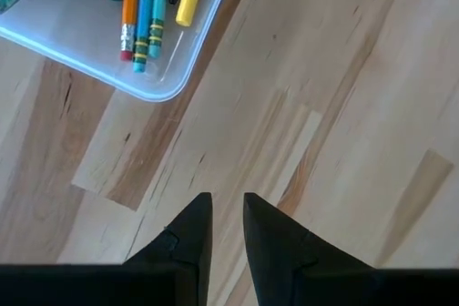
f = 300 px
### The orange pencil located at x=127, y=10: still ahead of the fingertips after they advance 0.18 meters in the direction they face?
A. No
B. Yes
A. No

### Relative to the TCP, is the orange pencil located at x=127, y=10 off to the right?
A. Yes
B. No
B. No

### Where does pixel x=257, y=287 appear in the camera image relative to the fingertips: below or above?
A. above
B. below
B. below

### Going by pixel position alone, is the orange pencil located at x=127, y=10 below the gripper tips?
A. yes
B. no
B. no

